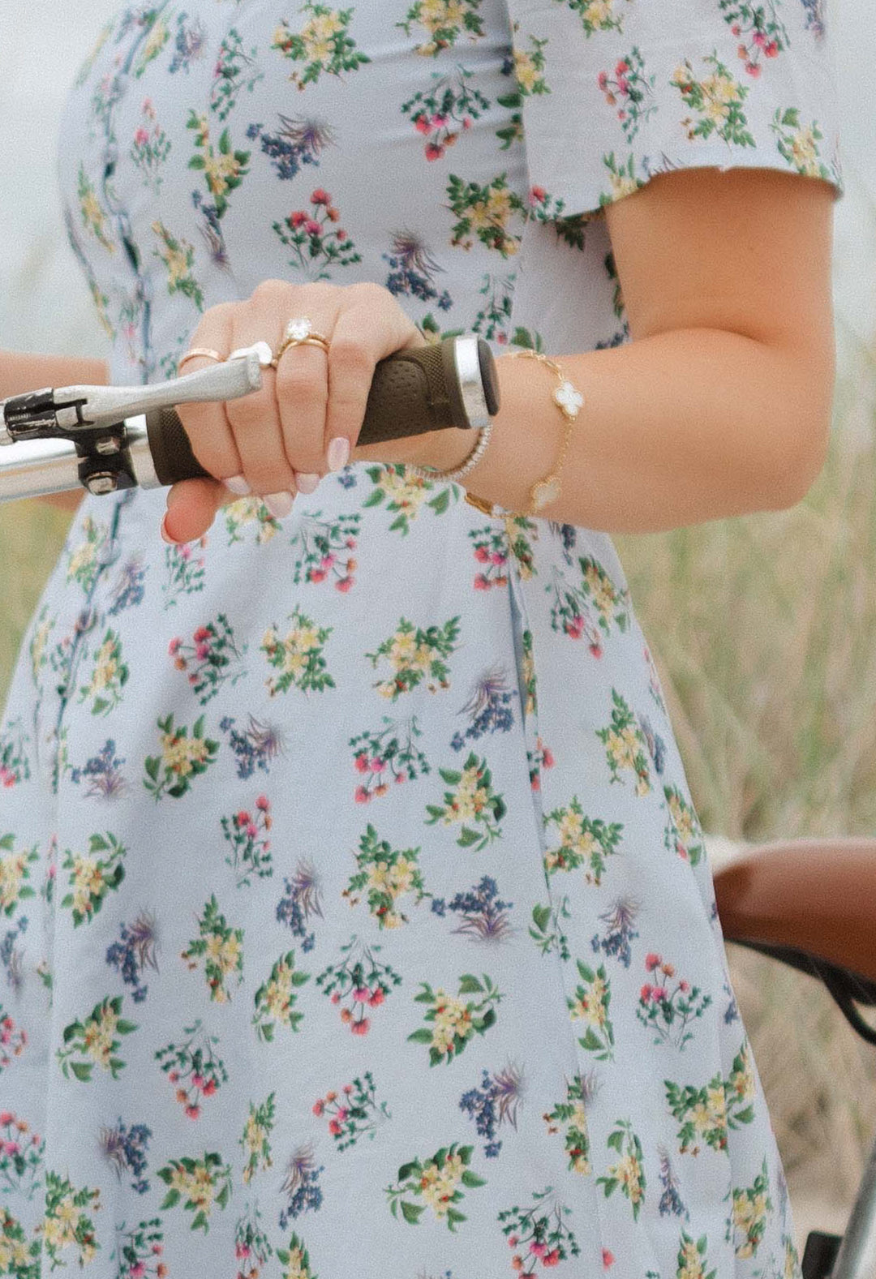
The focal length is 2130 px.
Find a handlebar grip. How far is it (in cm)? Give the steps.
Pixel: (386, 407)
Edge pixels: (151, 453), (496, 374)
Apparent size = √((496 - 151)² + (453 - 374)²) = 354 px
Actual size ≈ 12.3 cm
Depth = focal length × actual size / apparent size = 2130 × 12.3 / 354 = 74.0 cm
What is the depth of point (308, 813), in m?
0.956
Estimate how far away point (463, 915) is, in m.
0.940
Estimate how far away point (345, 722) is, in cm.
96.0
